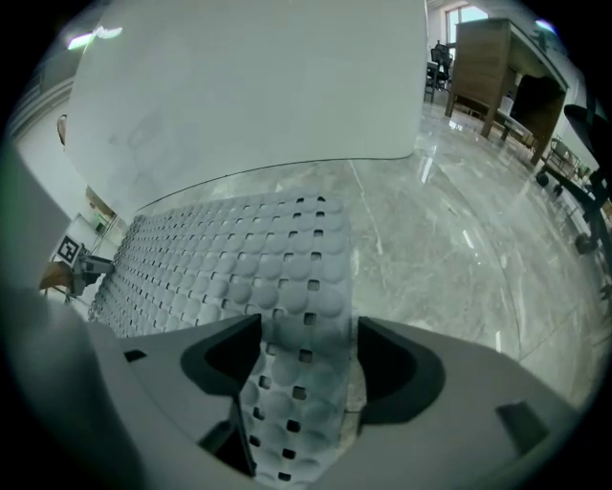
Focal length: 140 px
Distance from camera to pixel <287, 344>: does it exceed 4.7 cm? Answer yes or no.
yes
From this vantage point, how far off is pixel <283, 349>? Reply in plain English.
It's about 8.5 cm away.
